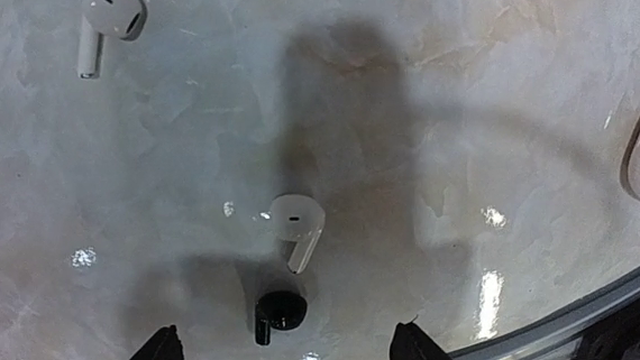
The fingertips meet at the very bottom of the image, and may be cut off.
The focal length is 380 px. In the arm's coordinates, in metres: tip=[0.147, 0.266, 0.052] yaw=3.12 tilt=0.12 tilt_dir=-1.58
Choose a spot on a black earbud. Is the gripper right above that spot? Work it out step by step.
Black earbud: pixel (279, 310)
Where the gripper would land: (285, 259)
Error right in the image ~ -0.003 m
Error up in the image ~ -0.019 m
Image right, in the arm's axes = (cos(yaw), sin(yaw)) = (cos(3.12), sin(3.12)) = (-1.000, 0.022)
Image up, in the arm's axes = (-sin(yaw), cos(yaw)) = (-0.022, -1.000)
Move = error right * image right + error up * image up = -0.003 * (-1.000, 0.022) + (-0.019) * (-0.022, -1.000) = (0.003, 0.019) m
New position = tip + move = (0.147, 0.266) + (0.003, 0.019) = (0.150, 0.285) m
Distance to move = sqrt(0.003**2 + 0.019**2) = 0.019 m
Lined up (within 0.02 m)? 0.019 < 0.02, so yes
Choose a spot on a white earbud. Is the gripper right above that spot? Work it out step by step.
White earbud: pixel (107, 19)
Where the gripper would land: (285, 259)
Error right in the image ~ -0.054 m
Error up in the image ~ 0.086 m
Image right, in the arm's axes = (cos(yaw), sin(yaw)) = (cos(3.12), sin(3.12)) = (-1.000, 0.022)
Image up, in the arm's axes = (-sin(yaw), cos(yaw)) = (-0.022, -1.000)
Move = error right * image right + error up * image up = -0.054 * (-1.000, 0.022) + 0.086 * (-0.022, -1.000) = (0.052, -0.087) m
New position = tip + move = (0.147, 0.266) + (0.052, -0.087) = (0.199, 0.179) m
Distance to move = sqrt(0.052**2 + (-0.087)**2) = 0.101 m
Lined up (within 0.02 m)? 0.101 >= 0.02, so no
